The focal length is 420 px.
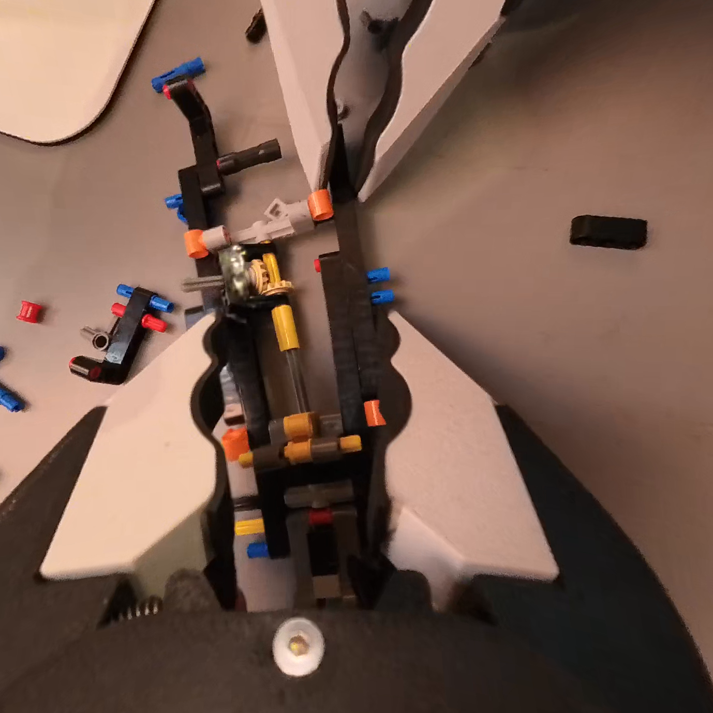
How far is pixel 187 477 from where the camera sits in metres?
0.071

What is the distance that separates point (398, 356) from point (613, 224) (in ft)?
0.331

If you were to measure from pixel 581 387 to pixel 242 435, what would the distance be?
0.390 feet

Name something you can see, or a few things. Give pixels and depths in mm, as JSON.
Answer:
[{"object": "black Technic chassis", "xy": [288, 399], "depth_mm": 155}, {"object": "worktop", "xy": [556, 370], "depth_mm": 157}]

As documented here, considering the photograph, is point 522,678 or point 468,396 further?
point 468,396

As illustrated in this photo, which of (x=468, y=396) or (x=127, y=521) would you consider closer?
(x=127, y=521)

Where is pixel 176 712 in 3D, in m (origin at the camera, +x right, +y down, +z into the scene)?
(-0.019, 0.038, 0.042)

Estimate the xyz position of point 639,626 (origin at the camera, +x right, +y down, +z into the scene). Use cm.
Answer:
(3.6, 3.6, 6.0)

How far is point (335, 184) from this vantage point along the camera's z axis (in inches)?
6.25

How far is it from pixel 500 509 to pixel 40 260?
0.196 meters

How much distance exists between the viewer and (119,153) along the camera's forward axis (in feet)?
0.557

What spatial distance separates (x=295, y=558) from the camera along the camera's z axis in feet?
0.447

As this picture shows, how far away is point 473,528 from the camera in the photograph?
6.9 centimetres

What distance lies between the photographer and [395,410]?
102 millimetres

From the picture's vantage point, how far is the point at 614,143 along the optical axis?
6.62 inches

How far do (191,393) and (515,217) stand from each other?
13.5 cm

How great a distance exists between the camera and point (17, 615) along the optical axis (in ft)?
0.163
